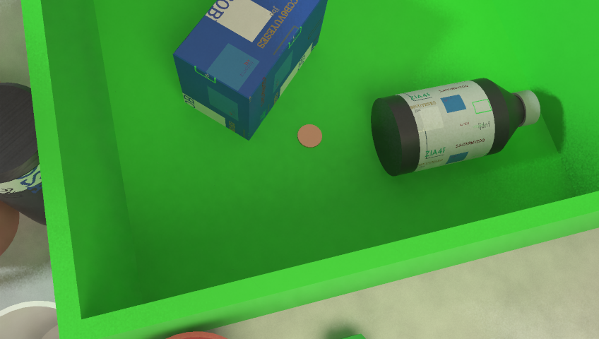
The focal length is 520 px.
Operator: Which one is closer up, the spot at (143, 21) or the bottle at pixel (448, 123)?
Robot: the bottle at pixel (448, 123)
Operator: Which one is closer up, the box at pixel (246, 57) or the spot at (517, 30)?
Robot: the box at pixel (246, 57)
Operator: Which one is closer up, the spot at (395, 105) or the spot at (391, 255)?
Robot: the spot at (391, 255)
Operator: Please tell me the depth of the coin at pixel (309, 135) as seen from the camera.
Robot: 45.5 cm
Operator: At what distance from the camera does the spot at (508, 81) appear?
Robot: 49.5 cm
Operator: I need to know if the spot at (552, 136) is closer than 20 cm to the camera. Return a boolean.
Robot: false
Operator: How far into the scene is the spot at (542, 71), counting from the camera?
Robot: 47.2 cm
